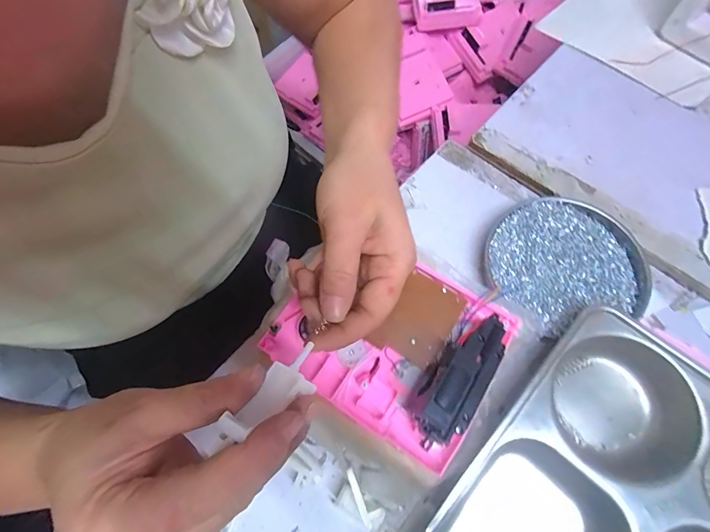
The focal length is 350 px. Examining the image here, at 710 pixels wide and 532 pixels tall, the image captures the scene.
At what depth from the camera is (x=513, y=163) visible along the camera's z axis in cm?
37.4

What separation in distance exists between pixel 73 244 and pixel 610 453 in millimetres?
393

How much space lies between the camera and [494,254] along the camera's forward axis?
0.325 m

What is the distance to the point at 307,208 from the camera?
1.838ft

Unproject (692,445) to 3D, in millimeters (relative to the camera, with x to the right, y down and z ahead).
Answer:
(238, 126, 247)

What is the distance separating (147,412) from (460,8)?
33.88 inches

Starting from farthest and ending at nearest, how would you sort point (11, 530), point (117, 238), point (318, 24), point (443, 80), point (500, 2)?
point (500, 2) > point (443, 80) > point (11, 530) > point (318, 24) > point (117, 238)

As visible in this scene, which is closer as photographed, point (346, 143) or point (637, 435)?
point (346, 143)

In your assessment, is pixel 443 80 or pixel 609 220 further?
pixel 443 80

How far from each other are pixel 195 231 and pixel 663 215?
422 mm

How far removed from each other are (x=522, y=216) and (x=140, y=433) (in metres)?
0.335

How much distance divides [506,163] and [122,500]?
40.2 cm

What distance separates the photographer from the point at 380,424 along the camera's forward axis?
0.258 m

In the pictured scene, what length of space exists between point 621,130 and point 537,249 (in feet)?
0.615

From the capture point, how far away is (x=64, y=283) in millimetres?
193

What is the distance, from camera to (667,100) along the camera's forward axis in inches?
15.58

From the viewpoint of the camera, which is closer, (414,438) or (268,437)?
(268,437)

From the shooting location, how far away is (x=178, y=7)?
6.55 inches

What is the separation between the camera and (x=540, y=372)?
0.263 metres

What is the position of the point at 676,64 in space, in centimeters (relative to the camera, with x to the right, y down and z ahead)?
(38.6, -24.2, 41.9)

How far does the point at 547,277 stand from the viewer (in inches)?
12.50

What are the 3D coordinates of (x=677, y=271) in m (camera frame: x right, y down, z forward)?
(0.297, 0.005, 0.322)

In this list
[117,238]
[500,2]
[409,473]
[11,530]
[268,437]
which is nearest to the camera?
[268,437]
